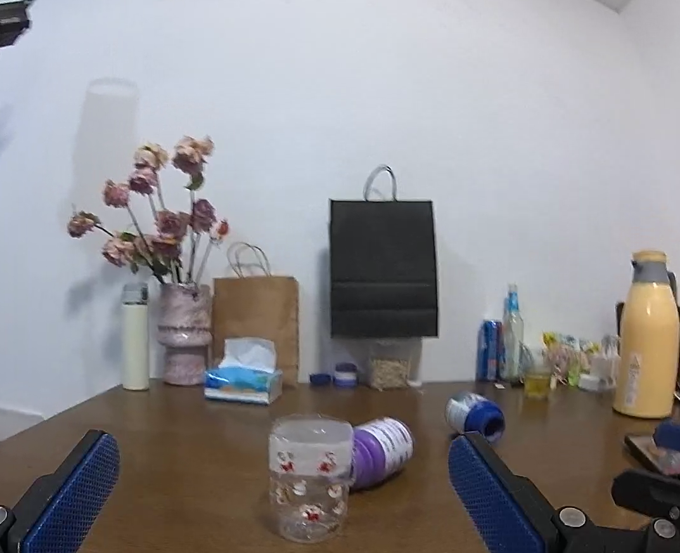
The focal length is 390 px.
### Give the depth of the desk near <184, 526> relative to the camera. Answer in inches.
10.1 inches

